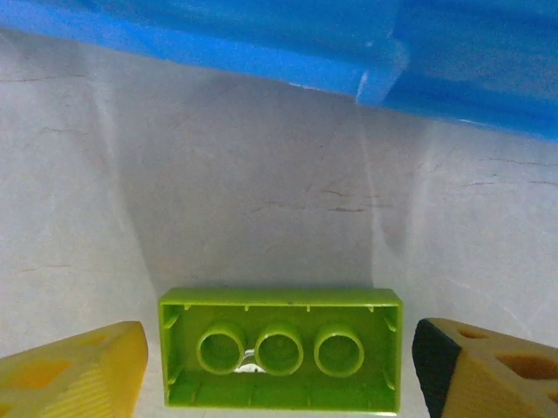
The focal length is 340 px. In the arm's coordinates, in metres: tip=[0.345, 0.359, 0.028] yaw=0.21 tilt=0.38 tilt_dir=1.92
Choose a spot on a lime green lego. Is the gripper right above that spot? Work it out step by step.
Lime green lego: pixel (281, 360)
Spot straight below the gripper: (280, 339)
Offset right in the picture: about 0.001 m
Offset up in the picture: about -0.005 m
Picture right, in the arm's axes = (cos(yaw), sin(yaw)) = (cos(0.21), sin(0.21)) = (0.978, 0.208)
Picture up, in the arm's axes = (-sin(yaw), cos(yaw)) = (-0.208, 0.978)
Move = offset right * picture right + offset up * picture up = 0.001 * (0.978, 0.208) + (-0.005) * (-0.208, 0.978) = (0.002, -0.005) m
New position = tip + move = (0.345, 0.359) + (0.002, -0.005) = (0.347, 0.354) m
Distance to move = sqrt(0.002^2 + (-0.005)^2) = 0.005 m
Lined up (within 0.02 m)? 0.005 < 0.02, so yes
